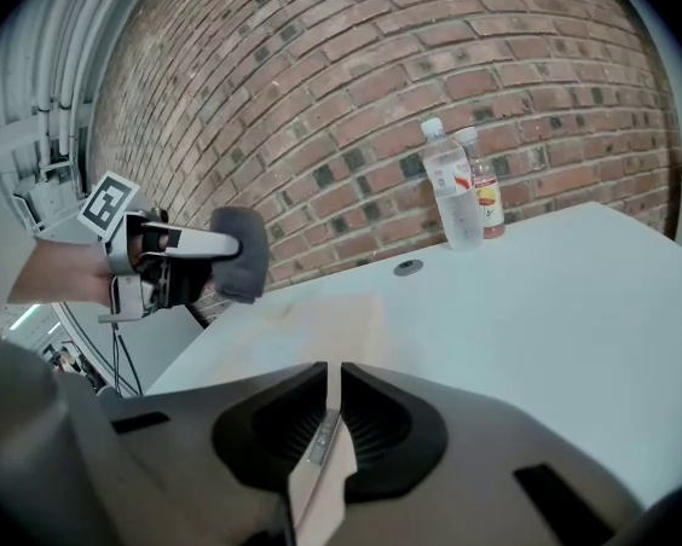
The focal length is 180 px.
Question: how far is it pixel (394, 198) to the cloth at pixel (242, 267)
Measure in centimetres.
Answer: about 32.6 cm

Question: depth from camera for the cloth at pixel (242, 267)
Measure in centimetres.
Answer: about 18.7 cm

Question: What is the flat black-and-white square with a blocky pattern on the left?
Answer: It is a printed square marker, like the ones cameras use for tracking.

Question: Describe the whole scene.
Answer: A white table stands against a red brick wall, with two plastic drink bottles near its back edge. On the left, an arm reaches in with a gripper device that holds something soft and dark grey. The camera's own gripper fills the bottom of the view.

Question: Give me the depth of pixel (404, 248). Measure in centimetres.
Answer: about 41.6 cm

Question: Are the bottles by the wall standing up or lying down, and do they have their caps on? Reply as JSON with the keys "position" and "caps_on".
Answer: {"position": "upright", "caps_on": true}

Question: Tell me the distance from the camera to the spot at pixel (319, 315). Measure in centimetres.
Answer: about 34.8 cm

